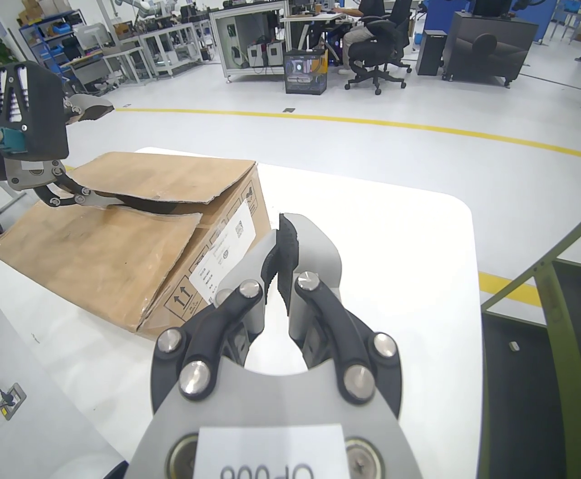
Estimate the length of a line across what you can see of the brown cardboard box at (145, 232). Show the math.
Real size ≈ 22.6 cm
Opposite edges: (69, 300), (227, 159)
Size in pixels = √((227 − 69)² + (300 − 159)²) = 212 px
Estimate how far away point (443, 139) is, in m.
1.639
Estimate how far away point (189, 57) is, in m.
4.316
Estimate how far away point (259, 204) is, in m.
0.319
